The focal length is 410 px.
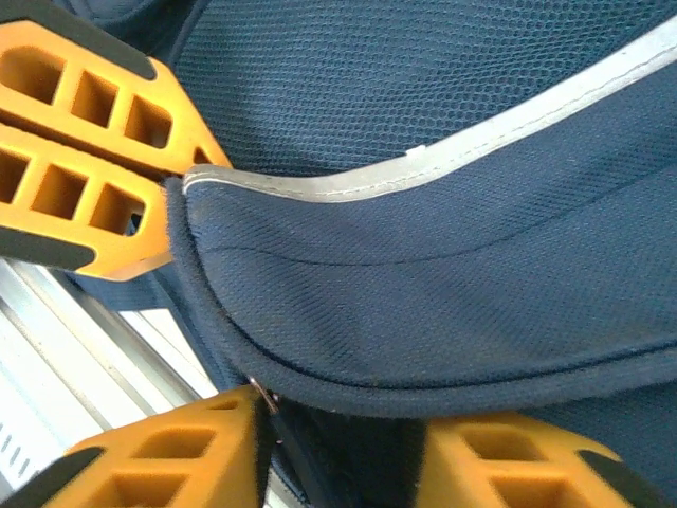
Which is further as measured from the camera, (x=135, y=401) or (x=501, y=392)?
(x=135, y=401)

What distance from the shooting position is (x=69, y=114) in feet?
0.283

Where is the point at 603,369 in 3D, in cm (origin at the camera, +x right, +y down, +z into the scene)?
(4.3, 1.9, 6.7)

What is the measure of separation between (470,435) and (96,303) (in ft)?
0.813

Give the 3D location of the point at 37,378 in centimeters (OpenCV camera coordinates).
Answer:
(-19.8, 8.2, 26.7)

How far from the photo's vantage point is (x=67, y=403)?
256 millimetres

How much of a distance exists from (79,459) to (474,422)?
63 millimetres

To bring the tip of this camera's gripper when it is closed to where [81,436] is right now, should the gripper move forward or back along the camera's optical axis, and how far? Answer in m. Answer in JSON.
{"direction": "forward", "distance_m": 0.157}

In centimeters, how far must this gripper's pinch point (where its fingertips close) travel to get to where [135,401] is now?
19.4

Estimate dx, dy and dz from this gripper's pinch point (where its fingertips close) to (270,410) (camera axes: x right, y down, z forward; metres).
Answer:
(-0.016, -0.001, -0.003)

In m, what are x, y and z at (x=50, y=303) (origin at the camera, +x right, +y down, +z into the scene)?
(-0.189, 0.033, 0.266)

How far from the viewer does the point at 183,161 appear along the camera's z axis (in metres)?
0.100

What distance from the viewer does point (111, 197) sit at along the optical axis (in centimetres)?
8.9

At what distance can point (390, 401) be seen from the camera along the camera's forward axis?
0.227ft

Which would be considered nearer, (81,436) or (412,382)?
(412,382)

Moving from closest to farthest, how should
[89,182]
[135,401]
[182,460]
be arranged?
[182,460], [89,182], [135,401]

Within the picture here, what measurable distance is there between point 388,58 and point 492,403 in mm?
95

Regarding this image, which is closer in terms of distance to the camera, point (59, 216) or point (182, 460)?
point (182, 460)

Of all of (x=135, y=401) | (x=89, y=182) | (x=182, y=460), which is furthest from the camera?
(x=135, y=401)

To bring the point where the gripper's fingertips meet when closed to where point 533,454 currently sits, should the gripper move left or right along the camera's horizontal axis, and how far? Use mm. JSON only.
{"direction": "right", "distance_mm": 30}

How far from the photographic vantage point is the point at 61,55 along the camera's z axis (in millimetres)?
87

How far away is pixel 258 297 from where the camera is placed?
8.0 cm

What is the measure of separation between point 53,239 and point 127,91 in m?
0.038

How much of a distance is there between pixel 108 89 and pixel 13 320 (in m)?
0.264

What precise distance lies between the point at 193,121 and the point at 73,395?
23.4 centimetres

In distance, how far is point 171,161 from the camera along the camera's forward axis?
9.8cm

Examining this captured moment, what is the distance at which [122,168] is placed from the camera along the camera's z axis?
0.088 m
